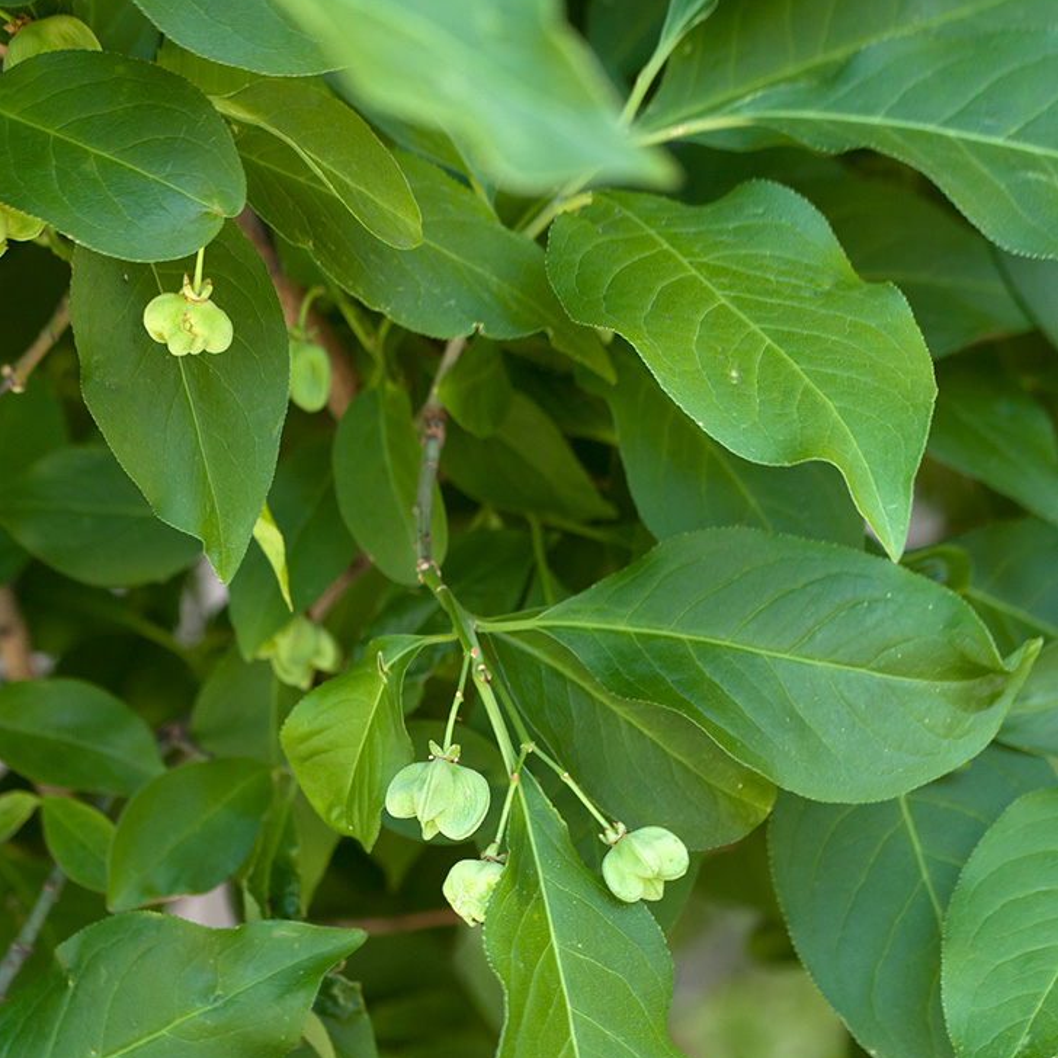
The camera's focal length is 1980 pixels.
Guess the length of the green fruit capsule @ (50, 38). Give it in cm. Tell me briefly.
It's 1.2 cm long.
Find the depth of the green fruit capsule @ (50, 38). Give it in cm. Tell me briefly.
The depth is 26.8 cm.
